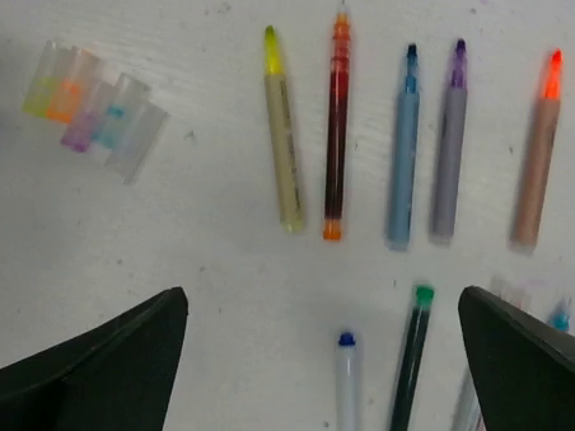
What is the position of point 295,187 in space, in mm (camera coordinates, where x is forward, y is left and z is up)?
(258, -5, 14)

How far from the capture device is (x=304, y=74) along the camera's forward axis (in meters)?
0.256

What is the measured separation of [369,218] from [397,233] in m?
0.017

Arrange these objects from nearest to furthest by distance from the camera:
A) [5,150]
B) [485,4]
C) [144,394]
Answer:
[144,394] < [485,4] < [5,150]

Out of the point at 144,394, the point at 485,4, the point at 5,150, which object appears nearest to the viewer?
the point at 144,394

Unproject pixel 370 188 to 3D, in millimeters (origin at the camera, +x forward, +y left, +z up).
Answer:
(258, -44, 14)

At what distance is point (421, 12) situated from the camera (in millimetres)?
249

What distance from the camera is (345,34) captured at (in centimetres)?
24.7

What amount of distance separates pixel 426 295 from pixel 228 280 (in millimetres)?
104

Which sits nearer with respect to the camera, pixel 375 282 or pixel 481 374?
pixel 481 374

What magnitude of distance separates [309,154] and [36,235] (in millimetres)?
151

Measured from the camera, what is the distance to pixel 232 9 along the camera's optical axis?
0.841 feet

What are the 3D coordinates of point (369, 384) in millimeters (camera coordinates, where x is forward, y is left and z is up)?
(267, -44, -91)

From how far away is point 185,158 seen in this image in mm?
265

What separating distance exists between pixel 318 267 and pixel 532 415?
0.173 m

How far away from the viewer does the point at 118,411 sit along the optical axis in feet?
0.339

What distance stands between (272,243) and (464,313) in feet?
0.449

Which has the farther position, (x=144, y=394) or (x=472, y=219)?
(x=472, y=219)

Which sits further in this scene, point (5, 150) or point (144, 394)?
point (5, 150)

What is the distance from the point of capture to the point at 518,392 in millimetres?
101

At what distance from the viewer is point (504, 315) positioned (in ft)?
0.369

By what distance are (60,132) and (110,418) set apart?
0.206m

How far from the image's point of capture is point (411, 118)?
24.5 centimetres
